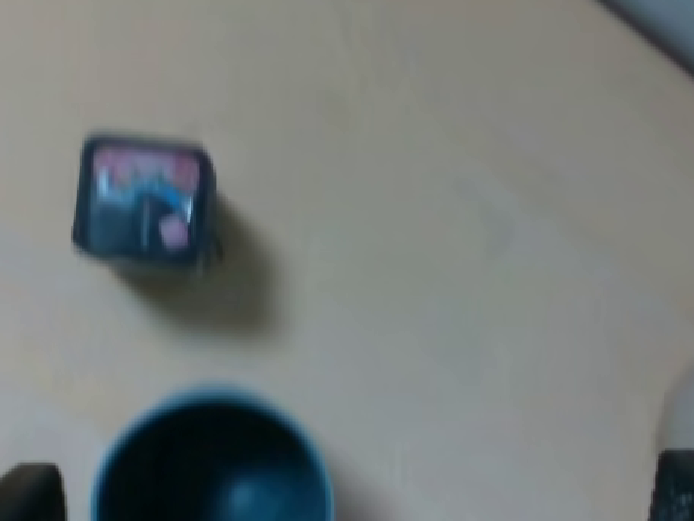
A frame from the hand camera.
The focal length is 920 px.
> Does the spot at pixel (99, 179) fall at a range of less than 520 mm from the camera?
yes
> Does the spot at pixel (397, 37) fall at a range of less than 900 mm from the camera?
yes
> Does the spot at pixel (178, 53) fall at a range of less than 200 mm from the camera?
no
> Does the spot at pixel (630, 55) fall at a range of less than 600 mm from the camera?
yes
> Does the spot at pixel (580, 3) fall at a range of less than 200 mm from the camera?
no
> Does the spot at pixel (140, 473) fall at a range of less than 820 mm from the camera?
yes
